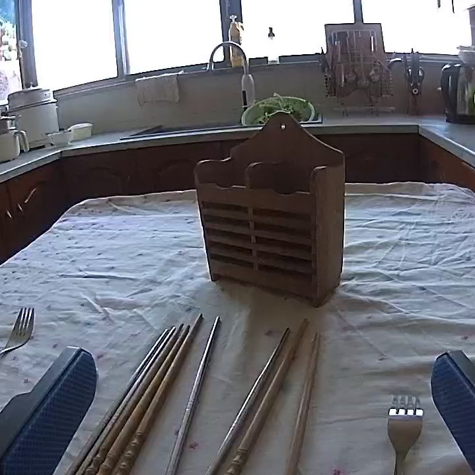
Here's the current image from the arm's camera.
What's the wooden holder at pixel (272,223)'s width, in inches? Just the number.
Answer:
6.2
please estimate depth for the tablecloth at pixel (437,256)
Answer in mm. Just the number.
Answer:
475
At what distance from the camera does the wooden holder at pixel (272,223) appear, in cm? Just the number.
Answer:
40.3
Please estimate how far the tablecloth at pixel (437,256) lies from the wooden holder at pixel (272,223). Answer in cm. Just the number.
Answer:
22.4
